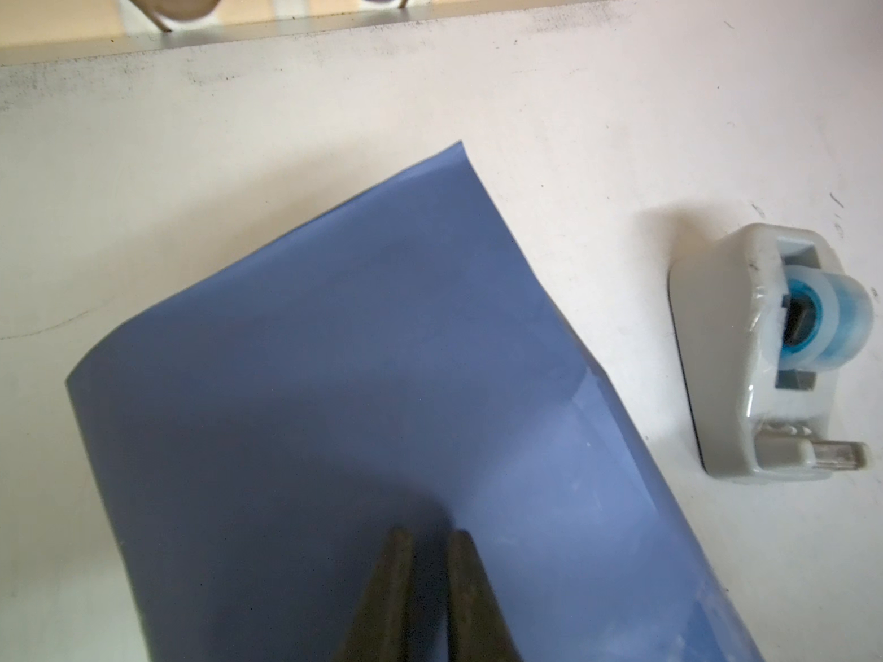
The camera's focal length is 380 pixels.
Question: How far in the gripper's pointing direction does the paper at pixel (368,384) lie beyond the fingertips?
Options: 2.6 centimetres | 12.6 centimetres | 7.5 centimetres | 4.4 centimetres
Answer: 2.6 centimetres

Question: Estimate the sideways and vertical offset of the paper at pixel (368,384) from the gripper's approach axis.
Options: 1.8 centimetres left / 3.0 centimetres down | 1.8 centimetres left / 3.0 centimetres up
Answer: 1.8 centimetres left / 3.0 centimetres up

